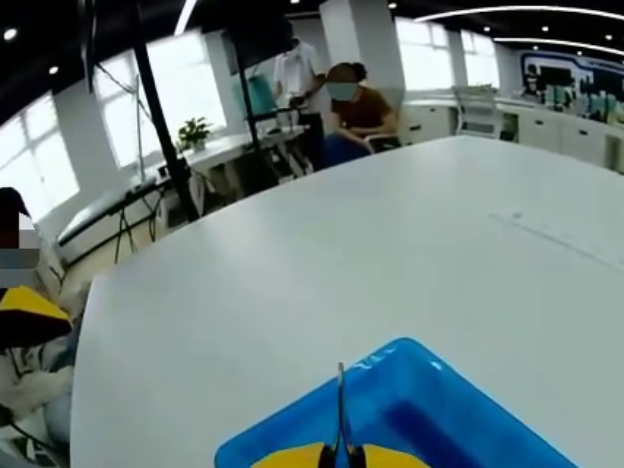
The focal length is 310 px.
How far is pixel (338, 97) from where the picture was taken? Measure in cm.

191.6 centimetres

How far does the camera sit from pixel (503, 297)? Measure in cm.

23.3 centimetres

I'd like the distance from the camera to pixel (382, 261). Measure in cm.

32.8 centimetres

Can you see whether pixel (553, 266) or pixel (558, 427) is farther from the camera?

Pixel (553, 266)

